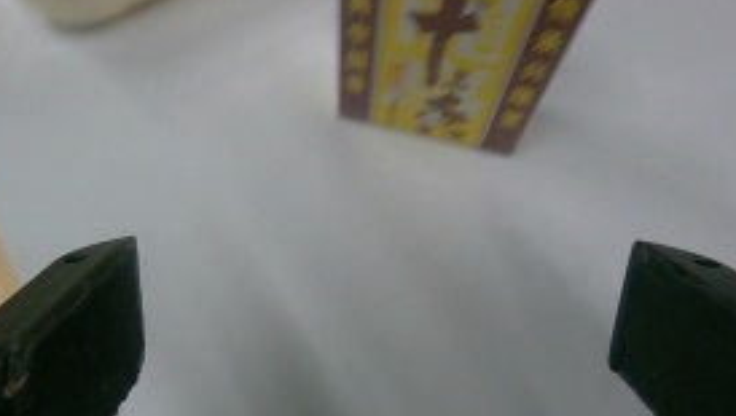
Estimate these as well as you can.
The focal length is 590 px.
Could you estimate how far the spot at pixel <52, 36> is from the camera, in cm? Format: JSON
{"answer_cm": 21.1}
Is the spot at pixel <288, 14> in front of the spot at pixel <205, 374>, as seen from the camera? Format: JSON
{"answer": false}
How much distance separates the camera from the spot at pixel <468, 106>, in cm? Format: JSON
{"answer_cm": 18.0}
What's the distance from my viewpoint to the spot at pixel <251, 165>, in cm? Format: JSON
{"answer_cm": 19.2}
Is the spot at pixel <643, 95> farther from the camera than the spot at pixel <89, 293>? Format: JSON
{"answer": true}
what's the real distance the spot at pixel <643, 95> to the spot at pixel <205, 374>
Measure in cm. Format: JSON
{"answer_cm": 17.5}
